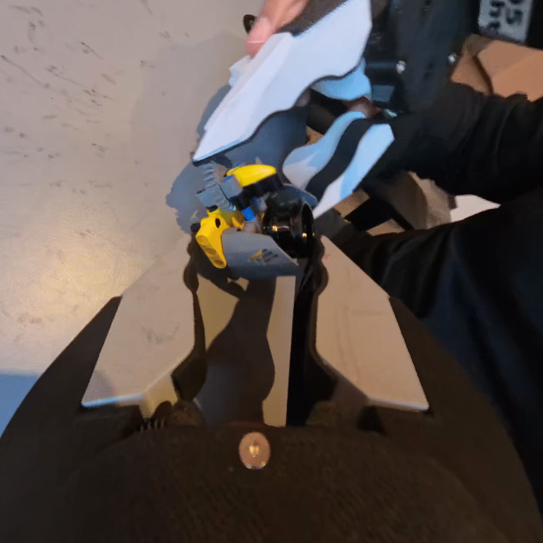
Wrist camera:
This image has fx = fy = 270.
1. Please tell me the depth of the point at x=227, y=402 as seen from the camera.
146 mm
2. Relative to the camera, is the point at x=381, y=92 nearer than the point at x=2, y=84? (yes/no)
no
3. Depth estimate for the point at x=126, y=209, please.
133 mm
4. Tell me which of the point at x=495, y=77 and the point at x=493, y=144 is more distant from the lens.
the point at x=495, y=77
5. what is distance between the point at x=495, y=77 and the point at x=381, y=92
4618 mm
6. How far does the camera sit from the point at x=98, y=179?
127 mm
